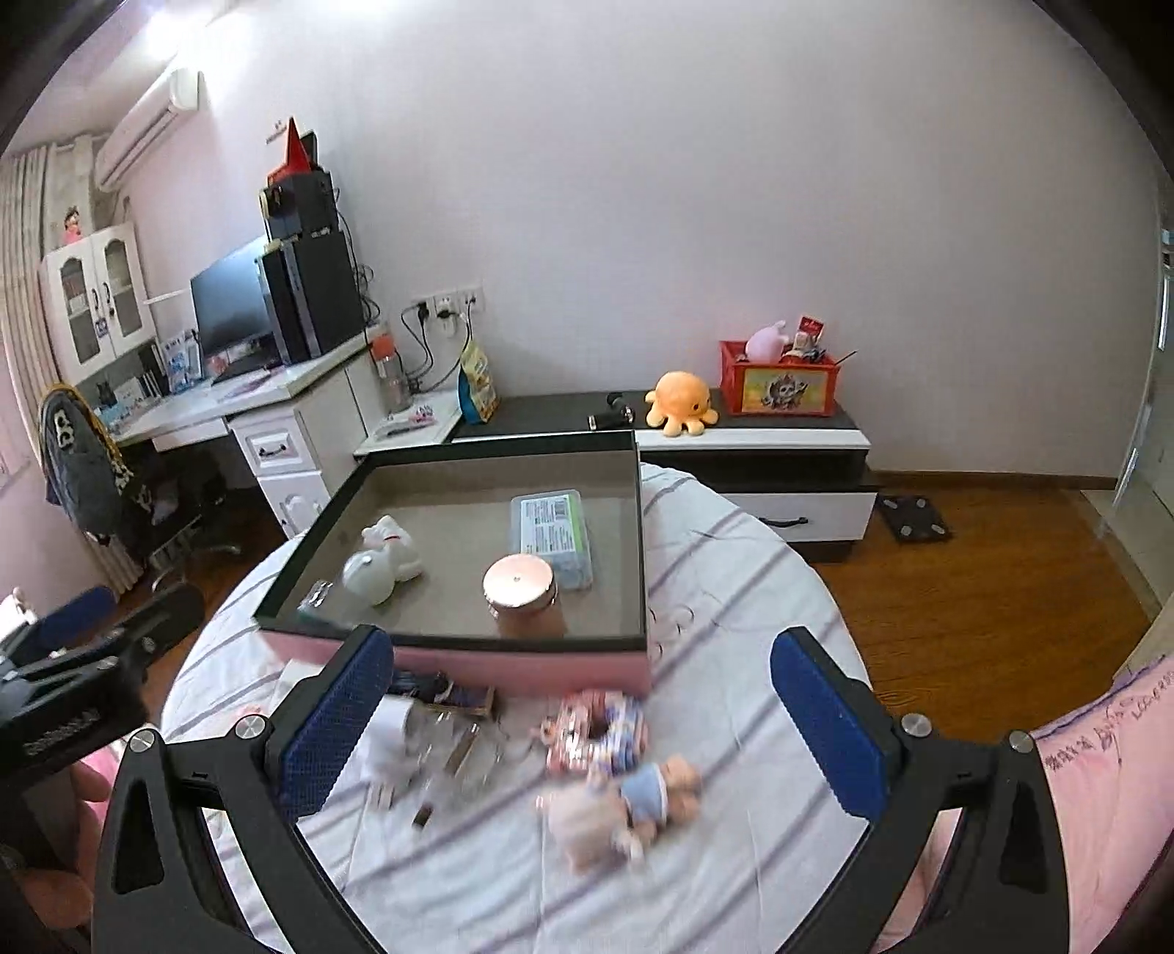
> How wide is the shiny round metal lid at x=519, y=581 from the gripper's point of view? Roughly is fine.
~4 centimeters
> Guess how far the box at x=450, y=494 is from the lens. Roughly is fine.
~46 centimeters
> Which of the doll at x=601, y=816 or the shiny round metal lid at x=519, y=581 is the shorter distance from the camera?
The doll
